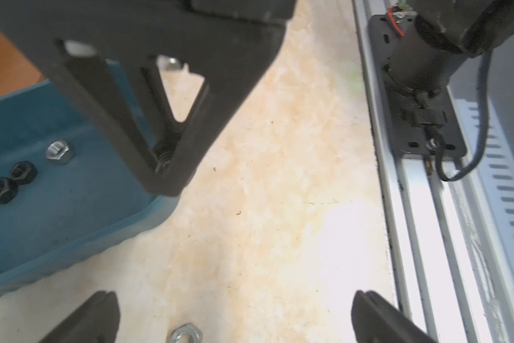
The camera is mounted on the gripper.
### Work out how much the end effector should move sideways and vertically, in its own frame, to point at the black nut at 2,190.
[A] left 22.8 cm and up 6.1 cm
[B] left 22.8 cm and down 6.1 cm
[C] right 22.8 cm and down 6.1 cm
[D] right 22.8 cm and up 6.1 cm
[B]

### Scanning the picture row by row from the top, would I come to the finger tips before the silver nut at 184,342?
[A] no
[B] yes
[B]

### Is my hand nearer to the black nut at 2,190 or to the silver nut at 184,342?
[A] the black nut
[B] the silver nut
[B]

